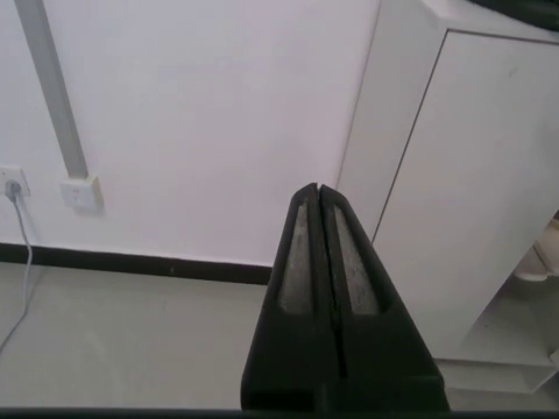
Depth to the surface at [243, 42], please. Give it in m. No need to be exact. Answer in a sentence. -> Seen from the camera, the surface at [243, 42] lies at a depth of 0.47m.
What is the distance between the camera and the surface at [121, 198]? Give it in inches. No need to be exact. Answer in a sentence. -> Looking through the camera, the surface at [121, 198] is about 24in away.
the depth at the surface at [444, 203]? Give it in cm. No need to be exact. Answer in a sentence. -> In this image, the depth of the surface at [444, 203] is roughly 36cm.
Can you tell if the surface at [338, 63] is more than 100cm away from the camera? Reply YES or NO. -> NO.
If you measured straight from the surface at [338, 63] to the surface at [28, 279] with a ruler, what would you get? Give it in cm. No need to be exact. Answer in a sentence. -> Measured point to point, the surface at [338, 63] and the surface at [28, 279] are 63cm apart.
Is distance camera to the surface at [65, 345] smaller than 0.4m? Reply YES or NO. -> NO.
